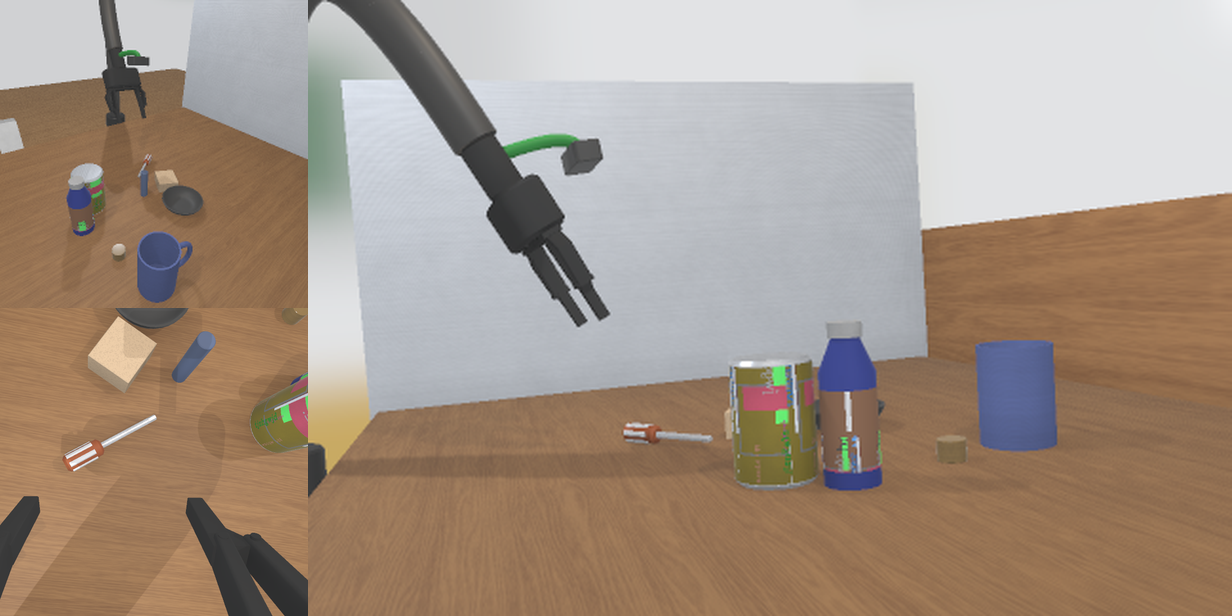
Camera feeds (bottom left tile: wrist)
Looking through the wrist camera, the vertical separation between the gripper's forward line and the can at (290, 417) is 3.1 cm up.
The sideways and vertical offset from the gripper's axis to the cylinder at (194, 356) is 8.5 cm right and 9.1 cm up.
The hand is nearer to either the screwdriver at (97, 447) or the box at (121, 354), and that one is the screwdriver.
Seen from the wrist camera, the can at (290, 417) is offset from the fingertips by 18.4 cm right.
